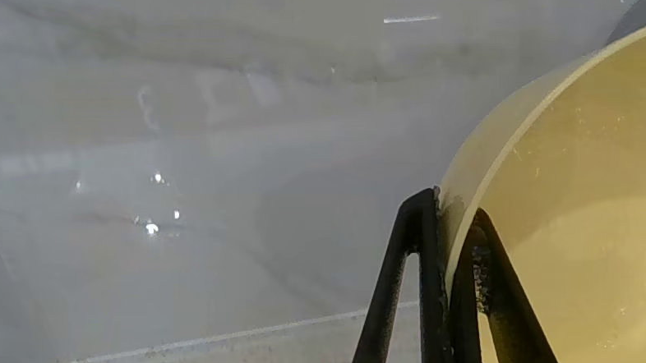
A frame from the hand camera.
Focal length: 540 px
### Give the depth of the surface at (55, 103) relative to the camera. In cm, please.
32.8

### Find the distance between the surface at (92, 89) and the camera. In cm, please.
32.8

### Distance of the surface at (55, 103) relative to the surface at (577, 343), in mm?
303

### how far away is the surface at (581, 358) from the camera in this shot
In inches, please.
6.4

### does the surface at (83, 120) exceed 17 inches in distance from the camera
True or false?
False.

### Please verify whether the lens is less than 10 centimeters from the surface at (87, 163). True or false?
False.

